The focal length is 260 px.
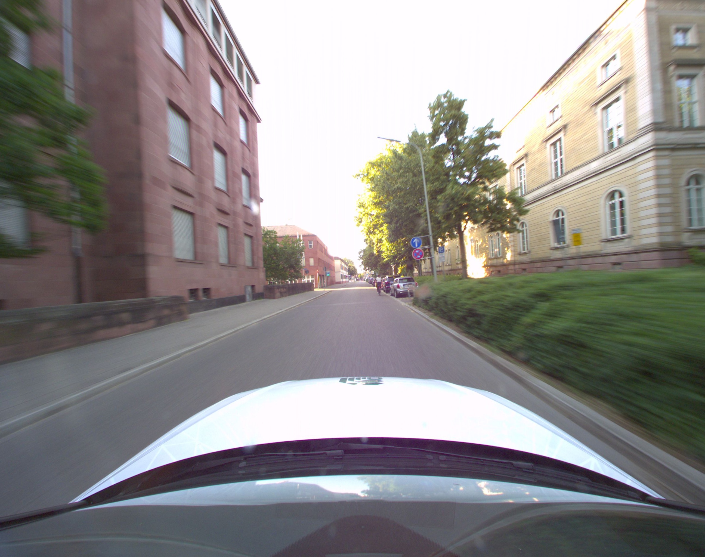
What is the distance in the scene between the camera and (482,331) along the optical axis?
5646 mm

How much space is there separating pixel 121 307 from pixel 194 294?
5151 mm

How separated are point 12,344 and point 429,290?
11.6 m

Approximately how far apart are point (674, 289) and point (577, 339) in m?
1.59

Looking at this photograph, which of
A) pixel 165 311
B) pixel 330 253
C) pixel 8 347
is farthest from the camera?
pixel 330 253

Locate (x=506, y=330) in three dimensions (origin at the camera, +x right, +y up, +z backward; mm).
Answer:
(2907, -1038, -5150)

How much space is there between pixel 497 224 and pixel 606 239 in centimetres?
918

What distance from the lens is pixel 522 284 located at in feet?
20.3

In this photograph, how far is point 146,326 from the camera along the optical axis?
27.2ft

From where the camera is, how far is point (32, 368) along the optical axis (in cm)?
487

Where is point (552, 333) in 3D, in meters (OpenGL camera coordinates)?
(2.73, -0.79, -3.70)

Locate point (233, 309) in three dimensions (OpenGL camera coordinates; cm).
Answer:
(-660, -172, -1400)

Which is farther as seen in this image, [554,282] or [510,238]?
[510,238]

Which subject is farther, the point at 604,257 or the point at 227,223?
the point at 604,257

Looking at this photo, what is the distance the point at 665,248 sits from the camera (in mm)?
15861

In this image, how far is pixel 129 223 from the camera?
9.66 meters

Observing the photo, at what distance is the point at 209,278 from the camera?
44.5 ft

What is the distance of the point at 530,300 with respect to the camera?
5.29 m

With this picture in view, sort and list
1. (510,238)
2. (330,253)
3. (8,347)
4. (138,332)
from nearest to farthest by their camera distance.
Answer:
(8,347) → (138,332) → (510,238) → (330,253)

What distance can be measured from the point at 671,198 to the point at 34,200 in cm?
2753

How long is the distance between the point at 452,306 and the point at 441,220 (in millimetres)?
7767

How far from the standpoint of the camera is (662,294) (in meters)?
3.45

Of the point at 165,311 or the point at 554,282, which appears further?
the point at 165,311
